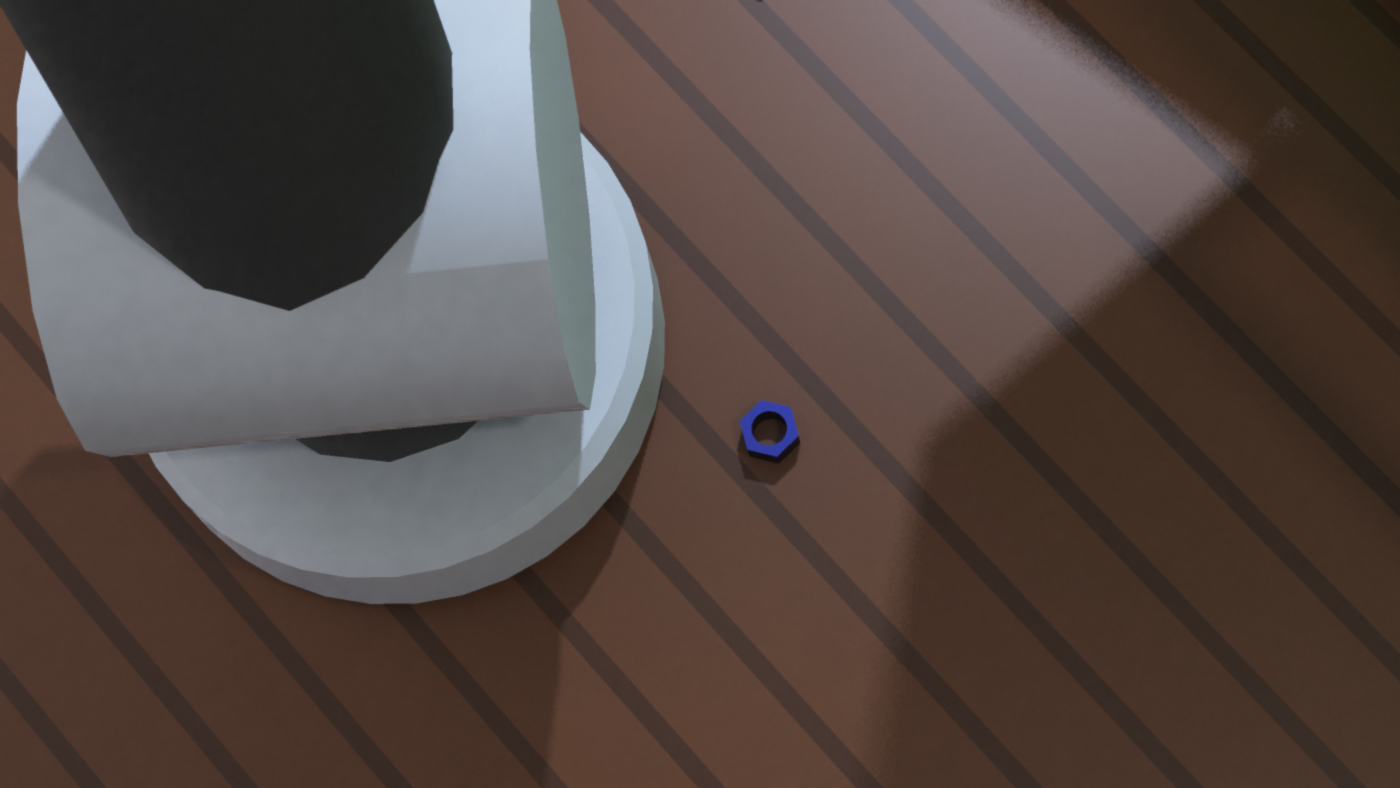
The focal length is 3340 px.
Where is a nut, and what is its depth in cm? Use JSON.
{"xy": [761, 415], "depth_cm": 80.8}
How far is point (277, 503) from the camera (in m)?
0.782
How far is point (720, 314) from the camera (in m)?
0.822
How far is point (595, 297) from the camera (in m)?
0.789
